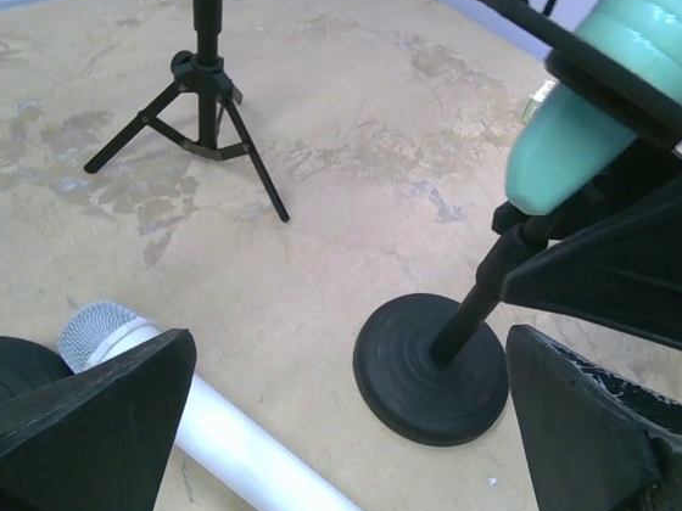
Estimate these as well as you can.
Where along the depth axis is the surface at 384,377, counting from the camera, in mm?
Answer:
About 338 mm from the camera.
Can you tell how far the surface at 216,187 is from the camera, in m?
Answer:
It's roughly 0.431 m from the lens.
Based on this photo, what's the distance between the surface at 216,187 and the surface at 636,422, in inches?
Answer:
Estimated: 15.3 in.
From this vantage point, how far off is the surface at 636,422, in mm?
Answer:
80 mm from the camera.
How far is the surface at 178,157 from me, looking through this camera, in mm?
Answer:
It's roughly 443 mm from the lens.
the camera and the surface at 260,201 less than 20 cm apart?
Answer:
no
